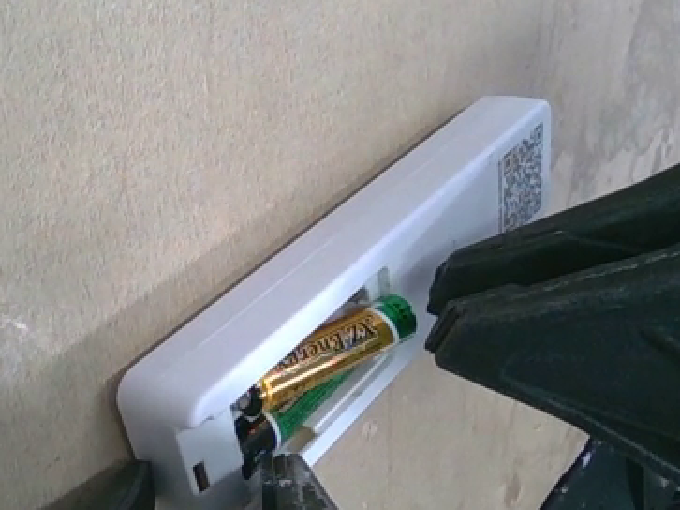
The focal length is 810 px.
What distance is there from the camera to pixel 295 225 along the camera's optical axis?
0.181 m

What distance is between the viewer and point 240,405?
14.2 cm

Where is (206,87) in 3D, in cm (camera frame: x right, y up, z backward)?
(-2.6, 3.2, -15.7)

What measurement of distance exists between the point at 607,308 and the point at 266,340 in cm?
6.0

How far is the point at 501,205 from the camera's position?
212mm

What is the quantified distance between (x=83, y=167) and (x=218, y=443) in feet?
0.171

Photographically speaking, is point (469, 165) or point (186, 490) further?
point (469, 165)

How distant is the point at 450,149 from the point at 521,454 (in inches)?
5.75

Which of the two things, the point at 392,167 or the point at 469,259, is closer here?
the point at 469,259

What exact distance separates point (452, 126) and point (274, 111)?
61 millimetres

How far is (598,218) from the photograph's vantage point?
0.161m

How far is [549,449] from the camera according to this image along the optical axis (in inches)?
12.70

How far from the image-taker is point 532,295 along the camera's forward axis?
0.150 metres

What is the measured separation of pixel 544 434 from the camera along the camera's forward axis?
31.6 centimetres

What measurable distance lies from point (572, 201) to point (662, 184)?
15.7cm

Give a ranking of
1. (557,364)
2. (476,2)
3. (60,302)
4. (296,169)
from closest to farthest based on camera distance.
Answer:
(60,302), (557,364), (296,169), (476,2)

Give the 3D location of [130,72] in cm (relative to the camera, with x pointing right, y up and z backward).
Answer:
(-3.7, 3.2, -14.1)

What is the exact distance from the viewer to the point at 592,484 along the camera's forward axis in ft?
1.183

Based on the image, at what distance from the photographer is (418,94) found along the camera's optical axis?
8.67 inches

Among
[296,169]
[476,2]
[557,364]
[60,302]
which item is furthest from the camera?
[476,2]

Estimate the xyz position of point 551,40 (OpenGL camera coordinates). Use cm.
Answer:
(7.0, 7.1, -28.7)

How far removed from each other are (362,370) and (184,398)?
0.048 meters

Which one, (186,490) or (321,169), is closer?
(186,490)
